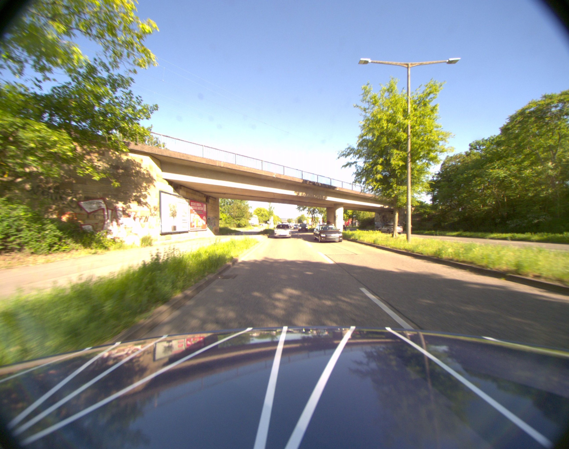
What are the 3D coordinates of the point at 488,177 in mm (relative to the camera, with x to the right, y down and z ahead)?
(25944, -6336, 25547)

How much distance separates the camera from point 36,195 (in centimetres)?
894

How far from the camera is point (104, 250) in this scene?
961cm

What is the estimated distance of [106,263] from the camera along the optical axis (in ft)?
25.1

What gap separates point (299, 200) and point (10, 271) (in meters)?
21.3

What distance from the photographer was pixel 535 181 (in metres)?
25.5

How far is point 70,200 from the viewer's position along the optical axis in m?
9.65

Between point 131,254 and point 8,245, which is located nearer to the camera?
point 8,245

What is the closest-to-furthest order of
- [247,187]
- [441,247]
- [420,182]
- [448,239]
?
[441,247] → [420,182] → [247,187] → [448,239]

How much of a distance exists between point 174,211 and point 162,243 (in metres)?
2.52

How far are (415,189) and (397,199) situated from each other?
1.37 meters

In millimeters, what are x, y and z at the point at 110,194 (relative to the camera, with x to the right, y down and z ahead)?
(-9293, -1719, 10634)

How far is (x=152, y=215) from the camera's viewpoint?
12.1m

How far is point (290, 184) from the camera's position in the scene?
2041cm

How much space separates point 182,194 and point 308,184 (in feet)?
38.5

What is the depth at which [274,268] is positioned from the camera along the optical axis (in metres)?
7.63

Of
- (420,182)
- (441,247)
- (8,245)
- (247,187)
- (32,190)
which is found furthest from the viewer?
(247,187)

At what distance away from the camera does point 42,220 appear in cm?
732

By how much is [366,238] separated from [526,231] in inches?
791

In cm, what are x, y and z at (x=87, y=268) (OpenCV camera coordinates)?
(-676, 142, 682)

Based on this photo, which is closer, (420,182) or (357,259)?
(357,259)

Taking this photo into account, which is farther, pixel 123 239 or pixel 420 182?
pixel 420 182

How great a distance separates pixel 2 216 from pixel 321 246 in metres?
14.8
